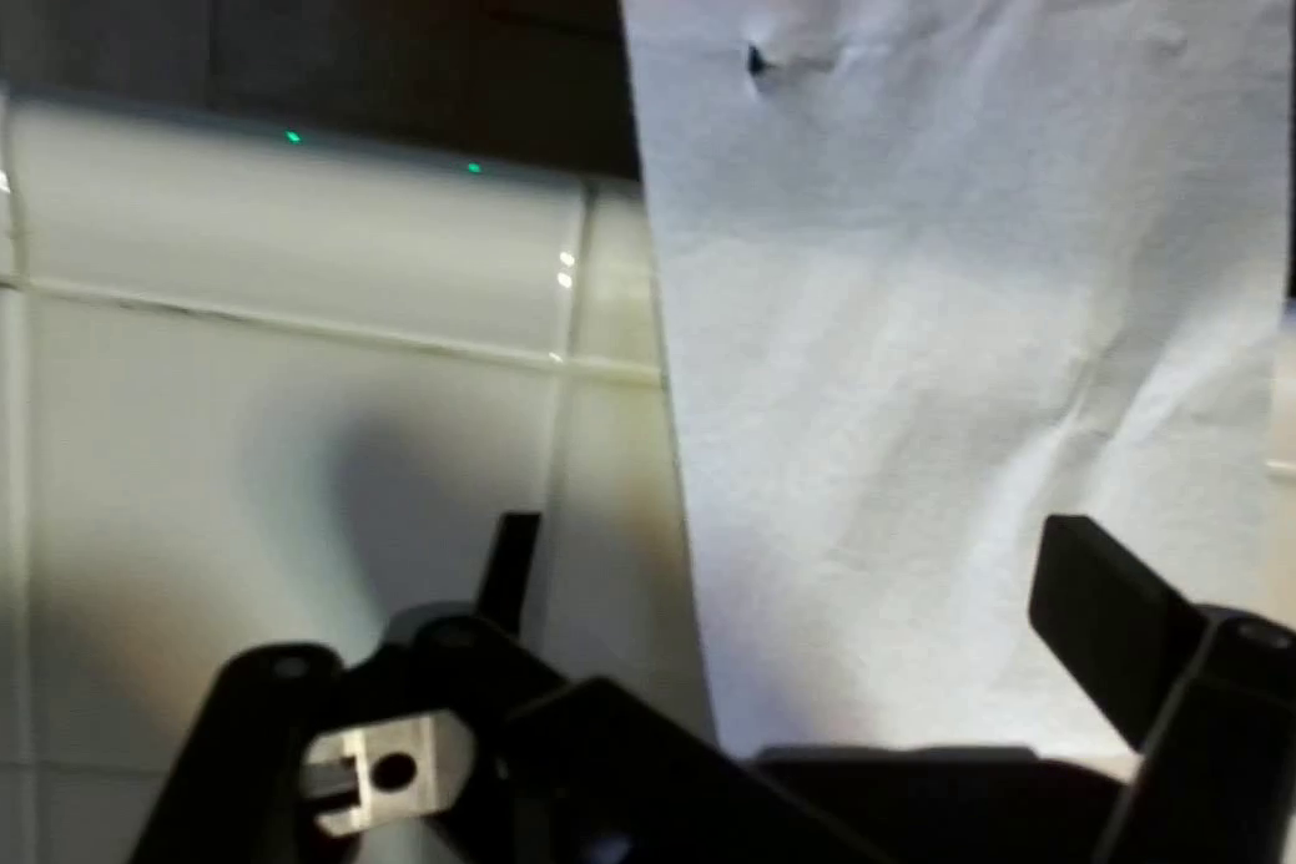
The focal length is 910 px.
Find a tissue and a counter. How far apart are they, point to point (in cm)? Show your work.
Tissue: pixel (933, 374), depth: about 27.8 cm
Counter: pixel (309, 349), depth: about 26.1 cm
Difference in the image plane: about 18.4 cm
Depth difference = 27.8 - 26.1 = 1.7 cm
Distance = sqrt(difference in the image plane^2 + depth difference^2) = sqrt(18.4^2 + 1.7^2) = 18.5 cm
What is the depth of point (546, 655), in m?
0.298
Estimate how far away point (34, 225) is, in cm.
24.8
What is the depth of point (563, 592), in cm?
29.2
